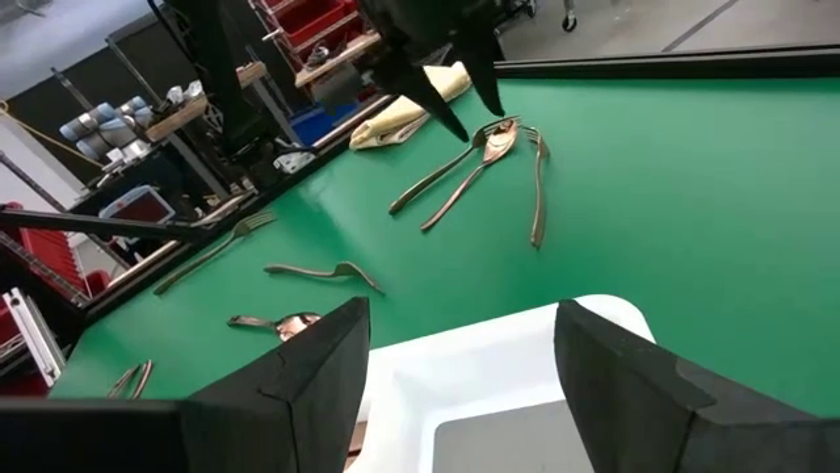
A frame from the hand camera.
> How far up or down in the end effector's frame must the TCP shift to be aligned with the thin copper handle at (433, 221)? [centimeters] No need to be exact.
Move 7 centimeters down.
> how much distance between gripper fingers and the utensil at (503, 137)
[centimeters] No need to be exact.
My estimate: 37 centimeters.
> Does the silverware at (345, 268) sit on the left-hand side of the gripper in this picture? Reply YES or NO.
YES
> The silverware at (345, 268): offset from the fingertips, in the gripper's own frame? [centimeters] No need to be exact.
You'd move 8 centimeters left, 11 centimeters down and 27 centimeters forward.
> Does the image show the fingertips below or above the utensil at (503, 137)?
In the image, the fingertips are below the utensil at (503, 137).
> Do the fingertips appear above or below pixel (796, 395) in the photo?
The fingertips appear above pixel (796, 395) in the photo.
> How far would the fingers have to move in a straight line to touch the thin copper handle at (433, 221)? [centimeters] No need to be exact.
29 centimeters away.
